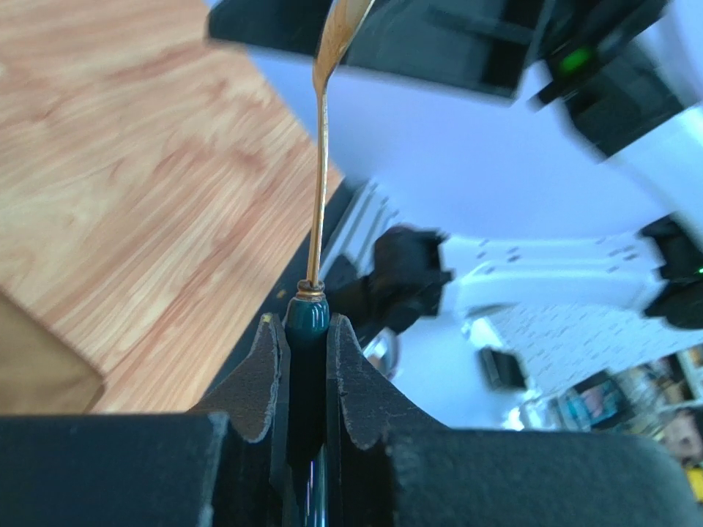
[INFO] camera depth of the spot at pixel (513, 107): 68.1 centimetres
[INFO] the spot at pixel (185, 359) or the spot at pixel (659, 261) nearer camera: the spot at pixel (185, 359)
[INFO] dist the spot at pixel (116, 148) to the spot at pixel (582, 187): 64.5 centimetres
